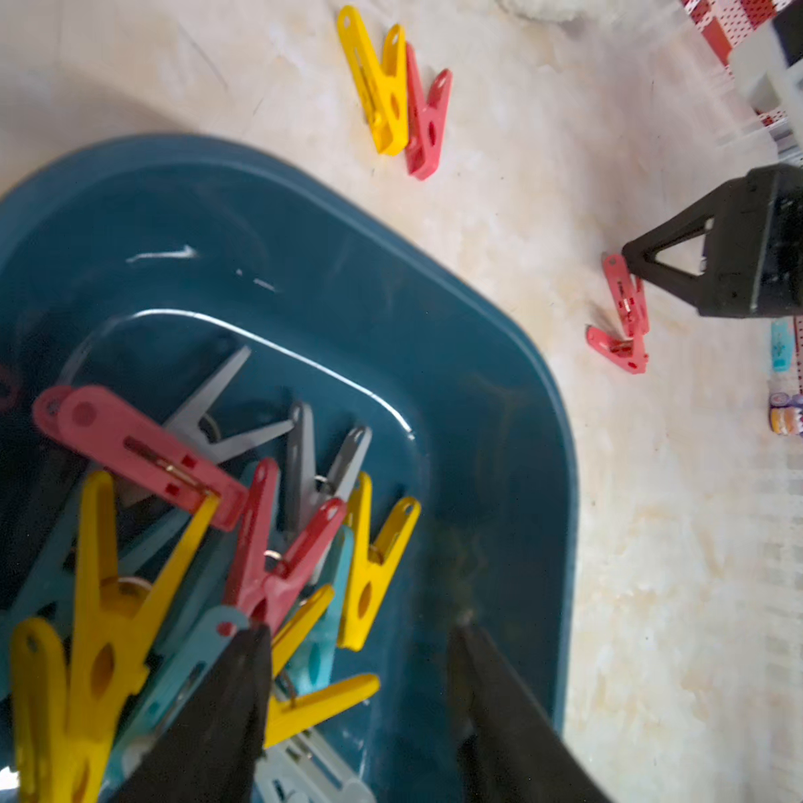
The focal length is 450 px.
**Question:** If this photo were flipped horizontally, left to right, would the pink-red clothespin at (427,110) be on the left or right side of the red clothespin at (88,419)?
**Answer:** left

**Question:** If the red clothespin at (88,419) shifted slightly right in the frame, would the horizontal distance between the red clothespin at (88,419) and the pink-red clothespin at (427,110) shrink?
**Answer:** yes

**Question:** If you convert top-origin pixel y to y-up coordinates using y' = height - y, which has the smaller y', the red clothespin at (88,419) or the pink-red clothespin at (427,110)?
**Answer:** the red clothespin

